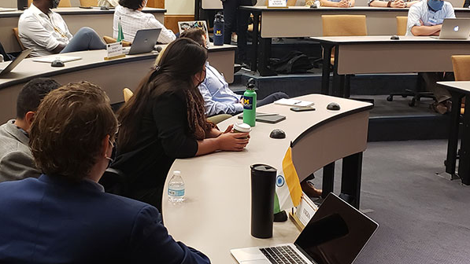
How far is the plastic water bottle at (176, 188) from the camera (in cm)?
197.9
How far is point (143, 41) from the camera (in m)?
4.430
